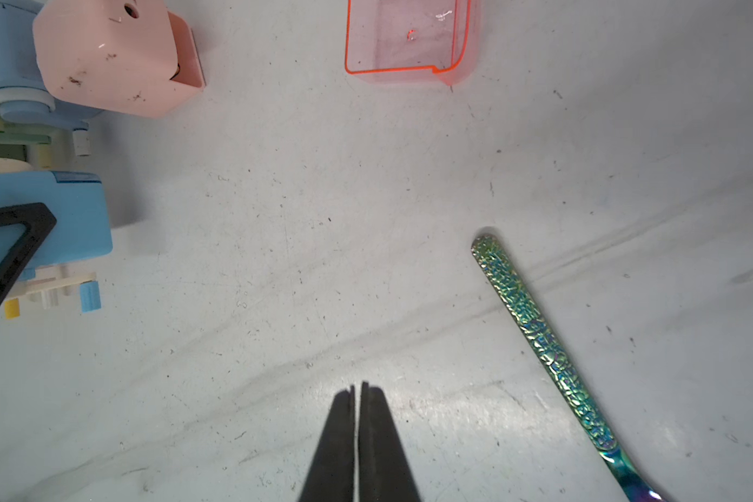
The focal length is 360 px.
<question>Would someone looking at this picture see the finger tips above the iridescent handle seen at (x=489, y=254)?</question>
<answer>no</answer>
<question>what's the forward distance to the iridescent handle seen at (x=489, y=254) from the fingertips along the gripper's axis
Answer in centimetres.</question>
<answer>9.0</answer>
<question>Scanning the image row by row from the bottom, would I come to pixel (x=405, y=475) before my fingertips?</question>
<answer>yes</answer>
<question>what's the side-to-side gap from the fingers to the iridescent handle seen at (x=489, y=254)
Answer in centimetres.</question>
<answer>6.5 to the right</answer>
